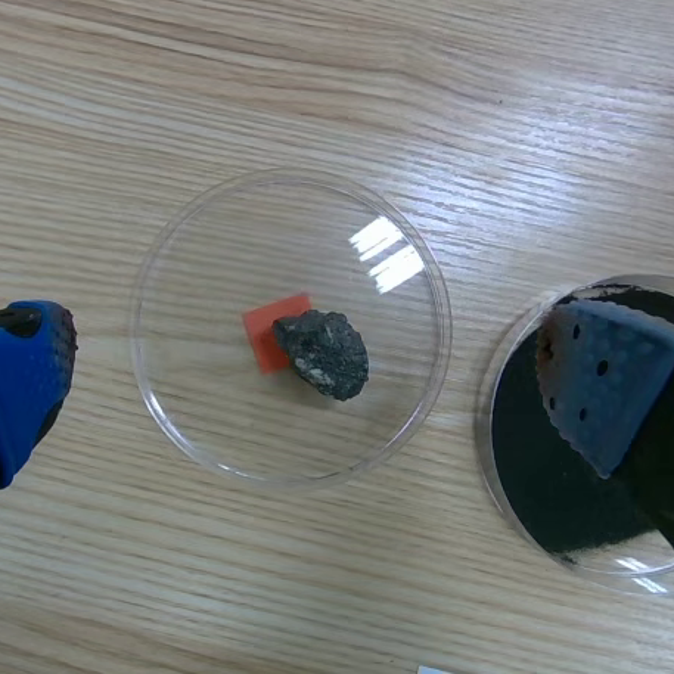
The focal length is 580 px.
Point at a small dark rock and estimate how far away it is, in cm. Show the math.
Location: (328, 353)
Endpoints: (304, 314), (353, 396)
Size in the image = sqrt((353 - 304)**2 + (396 - 314)**2) = 96 px
Physical size ~ 2.7 cm
Depth = focal length * physical size / size in the image = 580 * 2.7 / 96 = 16.3 cm
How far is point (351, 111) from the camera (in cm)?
18.5
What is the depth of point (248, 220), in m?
0.182
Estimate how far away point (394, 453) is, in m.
0.177
